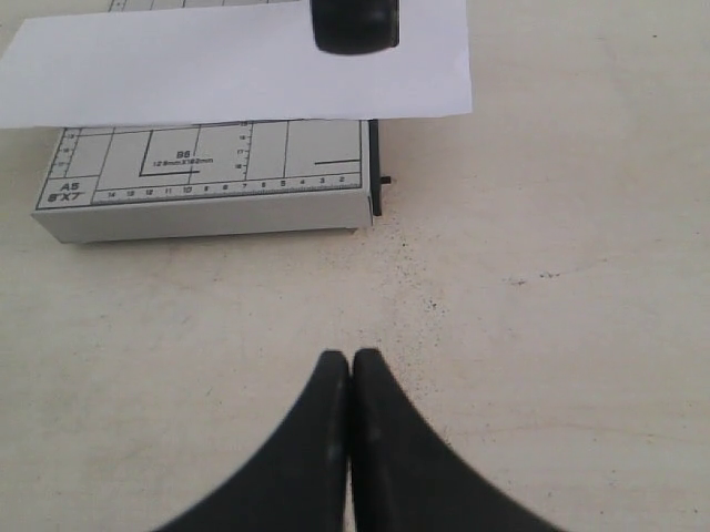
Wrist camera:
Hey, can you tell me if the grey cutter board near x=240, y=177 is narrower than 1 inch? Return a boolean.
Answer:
false
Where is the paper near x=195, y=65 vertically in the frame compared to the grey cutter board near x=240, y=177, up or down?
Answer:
up
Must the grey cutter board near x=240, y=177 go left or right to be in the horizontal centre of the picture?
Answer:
right
